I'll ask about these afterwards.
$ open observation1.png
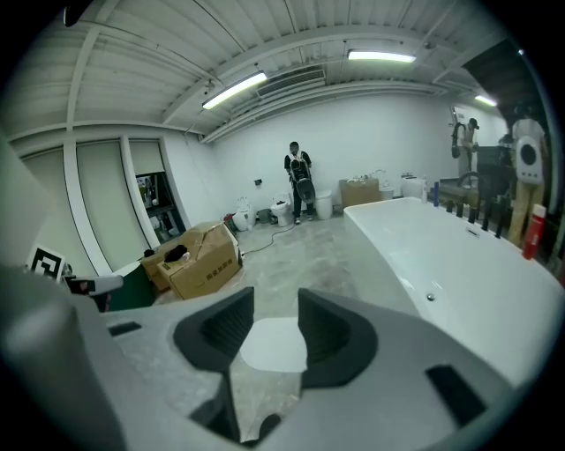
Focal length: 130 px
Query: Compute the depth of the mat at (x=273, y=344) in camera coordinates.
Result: About 0.68 meters.
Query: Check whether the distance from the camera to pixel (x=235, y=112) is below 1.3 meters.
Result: No.
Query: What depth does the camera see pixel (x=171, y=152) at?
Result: About 2.13 meters.
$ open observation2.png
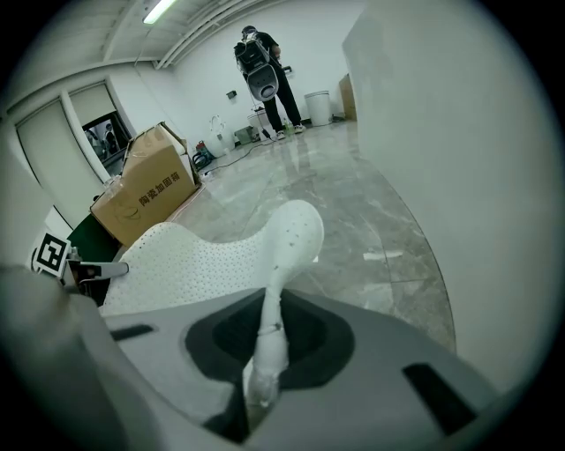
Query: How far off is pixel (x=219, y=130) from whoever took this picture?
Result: About 2.15 meters.
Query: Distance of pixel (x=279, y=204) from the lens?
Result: About 0.49 meters.
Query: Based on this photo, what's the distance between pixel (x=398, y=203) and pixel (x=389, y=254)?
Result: About 0.19 meters.
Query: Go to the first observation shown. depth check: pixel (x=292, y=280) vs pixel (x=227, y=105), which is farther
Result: Pixel (x=227, y=105).
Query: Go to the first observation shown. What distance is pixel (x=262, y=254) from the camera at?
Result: About 1.85 meters.
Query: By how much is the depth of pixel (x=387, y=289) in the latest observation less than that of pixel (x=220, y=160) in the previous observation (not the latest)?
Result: 3.19 meters.
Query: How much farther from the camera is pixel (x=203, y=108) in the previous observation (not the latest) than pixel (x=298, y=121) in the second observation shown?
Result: 0.48 meters.
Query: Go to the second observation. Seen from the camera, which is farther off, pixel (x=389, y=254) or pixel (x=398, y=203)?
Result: Pixel (x=398, y=203).
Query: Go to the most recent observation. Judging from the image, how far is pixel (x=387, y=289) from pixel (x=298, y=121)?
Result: About 2.06 meters.
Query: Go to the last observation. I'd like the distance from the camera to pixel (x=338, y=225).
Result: About 0.33 meters.
